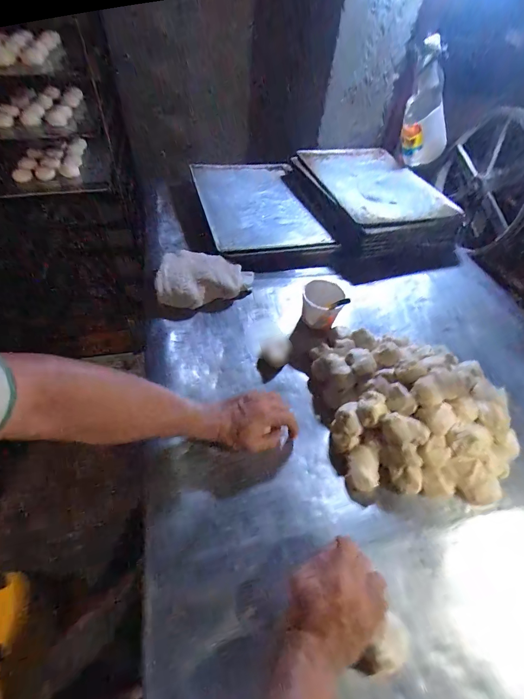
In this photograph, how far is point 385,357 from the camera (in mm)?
589

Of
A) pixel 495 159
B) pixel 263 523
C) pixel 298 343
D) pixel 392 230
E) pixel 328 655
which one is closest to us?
pixel 328 655

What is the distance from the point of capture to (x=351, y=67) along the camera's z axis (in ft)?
2.888

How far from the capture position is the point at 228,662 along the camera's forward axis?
0.363 metres

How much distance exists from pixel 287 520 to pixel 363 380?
257 mm

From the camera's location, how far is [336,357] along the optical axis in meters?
0.609

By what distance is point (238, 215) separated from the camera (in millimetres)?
941

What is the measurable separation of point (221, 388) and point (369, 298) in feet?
1.421

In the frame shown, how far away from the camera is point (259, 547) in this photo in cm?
43.9

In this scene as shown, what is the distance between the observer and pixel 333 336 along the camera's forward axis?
70.1cm

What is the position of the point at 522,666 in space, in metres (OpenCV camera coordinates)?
(0.308, 0.374, 0.389)

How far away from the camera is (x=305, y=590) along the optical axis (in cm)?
36.6

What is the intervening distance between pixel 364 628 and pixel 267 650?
11.2cm

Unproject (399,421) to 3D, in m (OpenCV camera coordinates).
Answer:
(0.207, 0.108, 0.498)

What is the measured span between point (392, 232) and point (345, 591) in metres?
0.775

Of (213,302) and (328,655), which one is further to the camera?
(213,302)

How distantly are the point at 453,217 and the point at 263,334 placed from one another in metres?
0.592

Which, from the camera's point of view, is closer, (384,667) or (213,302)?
(384,667)

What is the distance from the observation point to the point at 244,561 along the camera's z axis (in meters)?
0.428

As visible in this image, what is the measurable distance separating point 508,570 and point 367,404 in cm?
28.7

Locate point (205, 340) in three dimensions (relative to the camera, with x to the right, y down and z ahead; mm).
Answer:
(-117, -20, 681)

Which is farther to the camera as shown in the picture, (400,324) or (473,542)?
(400,324)

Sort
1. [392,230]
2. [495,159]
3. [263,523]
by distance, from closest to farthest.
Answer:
1. [263,523]
2. [392,230]
3. [495,159]
